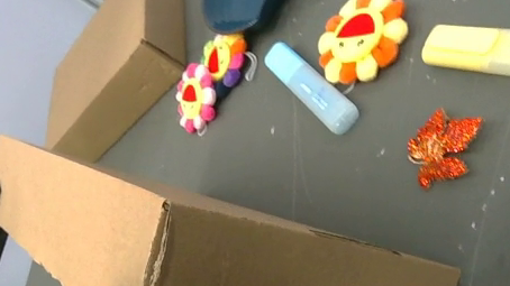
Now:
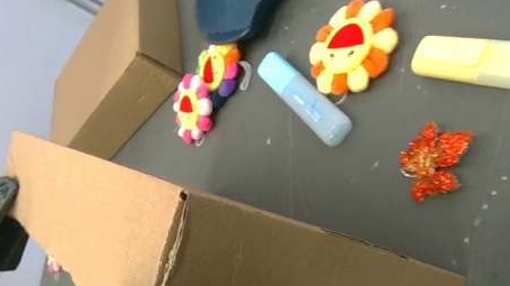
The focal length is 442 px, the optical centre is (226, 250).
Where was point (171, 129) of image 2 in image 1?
[173, 119]
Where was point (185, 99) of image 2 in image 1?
[189, 88]
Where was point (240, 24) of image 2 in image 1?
[248, 14]
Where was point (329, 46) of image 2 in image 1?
[339, 35]
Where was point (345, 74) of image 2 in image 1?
[354, 63]
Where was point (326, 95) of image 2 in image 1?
[333, 84]
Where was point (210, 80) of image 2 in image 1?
[215, 69]
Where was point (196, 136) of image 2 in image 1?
[198, 125]
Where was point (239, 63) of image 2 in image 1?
[245, 53]
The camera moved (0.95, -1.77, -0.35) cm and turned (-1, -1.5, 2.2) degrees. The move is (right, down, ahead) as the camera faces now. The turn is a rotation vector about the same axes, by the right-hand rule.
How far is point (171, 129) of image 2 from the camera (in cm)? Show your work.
In image 1: (173, 119)
Lens distortion: small
With the camera's turn undone = (173, 119) rotated by (1, 1.5, -2.2) degrees = (179, 113)
Disparity in y = 113 - 129 = -16 px
Pixels from centre = 113 - 250 = -137 px
Depth = (focal length * move down - pixels from centre * move ahead) / disparity = (442 * (-1.77) - (-137) * (-0.35)) / (-16) = (-782.34 - 47.95) / (-16) = -830.29 / (-16) = 51.9 cm
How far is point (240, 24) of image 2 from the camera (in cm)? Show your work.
In image 1: (248, 14)
Lens distortion: small
With the camera's turn undone = (248, 14) rotated by (1, 1.5, -2.2) degrees = (251, 3)
Disparity in y = 3 - 24 = -21 px
Pixels from centre = 3 - 250 = -247 px
Depth = (focal length * move down - pixels from centre * move ahead) / disparity = (442 * (-1.77) - (-247) * (-0.35)) / (-21) = (-782.34 - 86.45) / (-21) = -868.79 / (-21) = 41.4 cm
